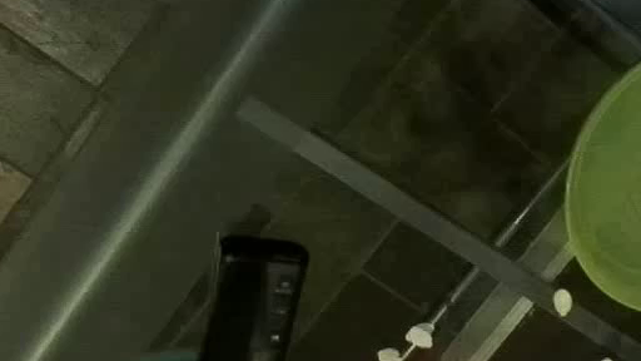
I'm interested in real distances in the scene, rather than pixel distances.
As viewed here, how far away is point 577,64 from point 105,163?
0.281 m

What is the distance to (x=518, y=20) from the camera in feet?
1.727

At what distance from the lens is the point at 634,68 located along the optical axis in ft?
1.775

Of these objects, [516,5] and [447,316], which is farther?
[447,316]

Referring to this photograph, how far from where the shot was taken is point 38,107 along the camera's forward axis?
128.0cm

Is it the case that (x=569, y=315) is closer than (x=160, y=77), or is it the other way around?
(x=160, y=77)

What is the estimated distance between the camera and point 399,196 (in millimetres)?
557

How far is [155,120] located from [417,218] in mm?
169

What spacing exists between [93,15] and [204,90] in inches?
30.62

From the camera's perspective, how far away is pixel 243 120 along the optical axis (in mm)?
528

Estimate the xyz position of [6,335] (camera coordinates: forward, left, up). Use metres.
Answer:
(0.560, 0.189, -0.094)

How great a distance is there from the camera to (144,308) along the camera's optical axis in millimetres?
563

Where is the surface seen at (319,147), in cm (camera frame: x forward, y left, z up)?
(54.0, 0.0, 2.0)

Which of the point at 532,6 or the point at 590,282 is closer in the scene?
the point at 532,6

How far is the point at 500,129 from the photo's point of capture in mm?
552

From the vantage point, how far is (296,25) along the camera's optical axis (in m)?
0.510

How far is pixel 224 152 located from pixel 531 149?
0.609 feet

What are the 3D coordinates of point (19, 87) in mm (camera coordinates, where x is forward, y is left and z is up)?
(1265, 410, 127)

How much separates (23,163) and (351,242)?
34.09 inches

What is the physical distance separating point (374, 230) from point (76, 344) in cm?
19.6

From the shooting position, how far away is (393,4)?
511 millimetres
